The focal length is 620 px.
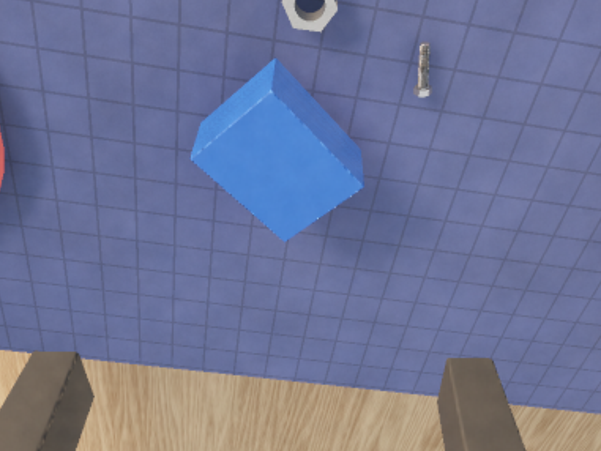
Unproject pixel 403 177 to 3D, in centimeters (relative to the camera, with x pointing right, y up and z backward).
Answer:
(6.7, 3.1, -41.0)

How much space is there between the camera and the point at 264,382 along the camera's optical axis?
1.489 m

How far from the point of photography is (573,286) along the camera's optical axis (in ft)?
1.518

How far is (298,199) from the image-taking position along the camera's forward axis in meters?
0.368

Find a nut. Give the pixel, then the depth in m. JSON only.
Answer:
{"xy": [300, 14], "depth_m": 0.340}

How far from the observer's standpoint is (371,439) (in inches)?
63.80

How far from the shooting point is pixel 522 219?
42.7cm

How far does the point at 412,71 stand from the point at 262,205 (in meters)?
0.117

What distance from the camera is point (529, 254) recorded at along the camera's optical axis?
17.54 inches

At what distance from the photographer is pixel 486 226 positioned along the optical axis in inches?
16.98

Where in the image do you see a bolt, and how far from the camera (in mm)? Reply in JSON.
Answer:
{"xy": [423, 73], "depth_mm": 360}

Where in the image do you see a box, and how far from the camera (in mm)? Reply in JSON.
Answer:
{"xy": [278, 153], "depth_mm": 350}

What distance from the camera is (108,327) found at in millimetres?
500

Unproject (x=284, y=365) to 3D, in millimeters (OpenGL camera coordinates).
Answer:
(-13, -119, -523)
